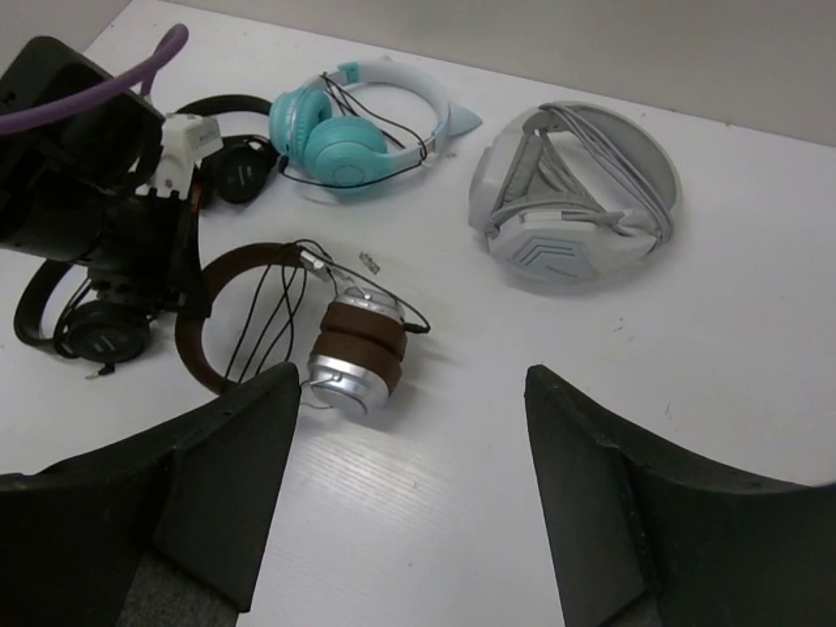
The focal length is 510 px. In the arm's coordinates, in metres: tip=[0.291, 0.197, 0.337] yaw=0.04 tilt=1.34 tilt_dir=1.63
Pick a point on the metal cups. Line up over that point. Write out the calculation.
Metal cups: at (350, 363)
Spot straight below the gripper: (461, 502)
Offset right in the image ≈ -0.081 m
Offset up in the image ≈ 0.095 m
Image right, in the arm's axes = (cos(yaw), sin(yaw)) = (cos(0.04), sin(0.04)) = (0.999, 0.040)
Image up, in the arm's axes = (-sin(yaw), cos(yaw)) = (-0.040, 0.999)
Move = offset right * image right + offset up * image up = -0.081 * (0.999, 0.040) + 0.095 * (-0.040, 0.999) = (-0.085, 0.092) m
New position = tip + move = (0.291, 0.197) + (-0.085, 0.092) = (0.206, 0.289) m
Distance to move = sqrt((-0.085)^2 + 0.092^2) = 0.125 m
Lined up already (within 0.02 m)? 0.125 >= 0.02, so no
